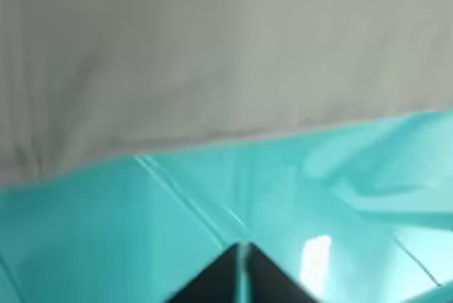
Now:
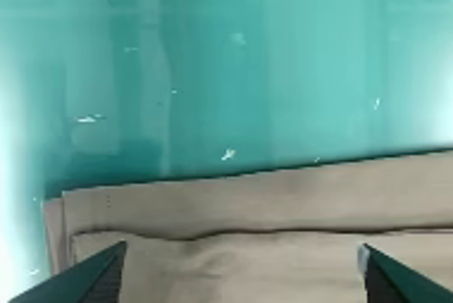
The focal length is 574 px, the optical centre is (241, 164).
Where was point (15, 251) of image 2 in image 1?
out of view
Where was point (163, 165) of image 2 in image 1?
out of view
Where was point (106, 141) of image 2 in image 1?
out of view
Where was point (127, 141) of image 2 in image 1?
out of view
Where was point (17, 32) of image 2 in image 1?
out of view
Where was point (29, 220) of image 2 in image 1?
out of view
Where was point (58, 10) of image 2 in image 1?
out of view
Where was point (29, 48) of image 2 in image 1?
out of view
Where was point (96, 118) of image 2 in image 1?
out of view
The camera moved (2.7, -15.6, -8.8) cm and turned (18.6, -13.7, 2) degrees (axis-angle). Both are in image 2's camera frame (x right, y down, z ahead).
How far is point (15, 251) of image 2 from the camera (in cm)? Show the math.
Match in image 1: out of view, so can't triangulate
Depth ≈ 29.2 cm
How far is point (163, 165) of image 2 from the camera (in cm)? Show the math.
Match in image 1: out of view, so can't triangulate
Depth ≈ 30.7 cm
